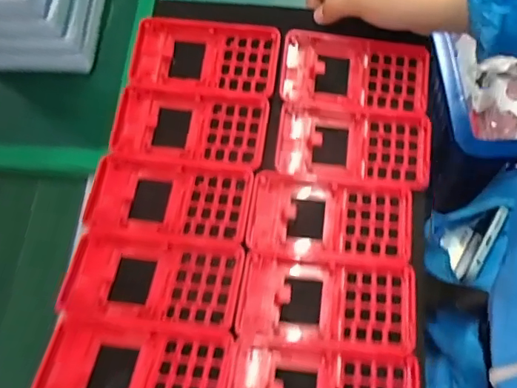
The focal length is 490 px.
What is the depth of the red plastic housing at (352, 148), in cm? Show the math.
Opposite edges: (276, 141), (429, 154)
Actual size ≈ 12.6 cm
Size in the image = √((429 - 276)² + (154 - 141)²) = 154 px
Depth = focal length × actual size / size in the image = 490 × 12.6 / 154 = 40.1 cm
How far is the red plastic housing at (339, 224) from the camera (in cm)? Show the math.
Opposite edges: (250, 211), (412, 234)
Actual size ≈ 12.8 cm
Size in the image = √((412 - 250)² + (234 - 211)²) = 164 px
Depth = focal length × actual size / size in the image = 490 × 12.8 / 164 = 38.2 cm
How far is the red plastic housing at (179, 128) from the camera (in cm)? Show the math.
Opposite edges: (114, 122), (265, 137)
Actual size ≈ 12.6 cm
Size in the image = √((265 - 114)² + (137 - 122)²) = 152 px
Depth = focal length × actual size / size in the image = 490 × 12.6 / 152 = 40.6 cm
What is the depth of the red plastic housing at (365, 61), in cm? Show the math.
Opposite edges: (281, 66), (428, 85)
Actual size ≈ 12.6 cm
Size in the image = √((428 - 281)² + (85 - 66)²) = 148 px
Depth = focal length × actual size / size in the image = 490 × 12.6 / 148 = 41.7 cm
